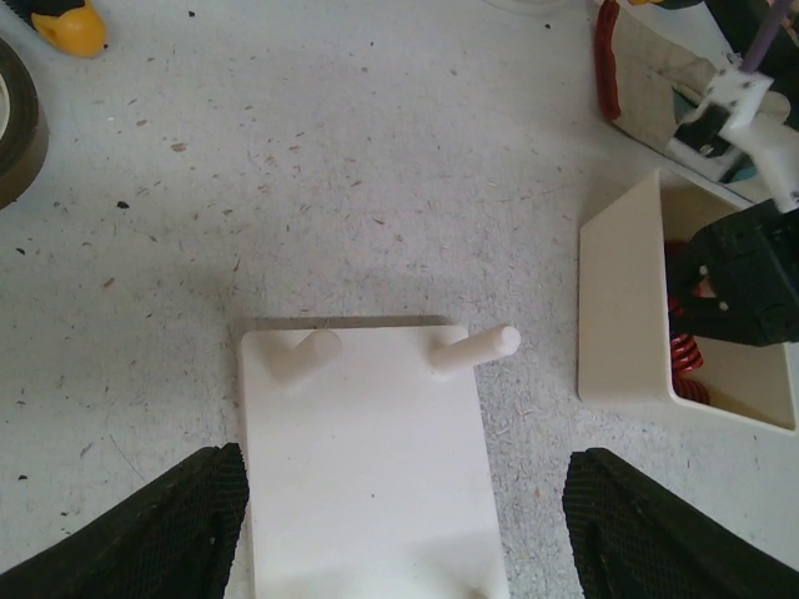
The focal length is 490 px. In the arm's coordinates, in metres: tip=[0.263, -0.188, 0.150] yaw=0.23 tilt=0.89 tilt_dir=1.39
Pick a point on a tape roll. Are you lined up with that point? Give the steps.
Tape roll: at (23, 127)
Where the gripper would land if lowered straight down: (277, 479)
Offset right in the image ≈ -0.117 m
Offset up in the image ≈ 0.136 m
Image right, in the arm's axes = (cos(yaw), sin(yaw)) = (cos(0.23), sin(0.23)) = (0.974, 0.228)
Image up, in the arm's axes = (-sin(yaw), cos(yaw)) = (-0.228, 0.974)
Move = offset right * image right + offset up * image up = -0.117 * (0.974, 0.228) + 0.136 * (-0.228, 0.974) = (-0.145, 0.106) m
New position = tip + move = (0.263, -0.188) + (-0.145, 0.106) = (0.118, -0.082) m
Length of the move = sqrt((-0.145)^2 + 0.106^2) = 0.180 m
Lined up (within 0.02 m)? 0.180 >= 0.02, so no
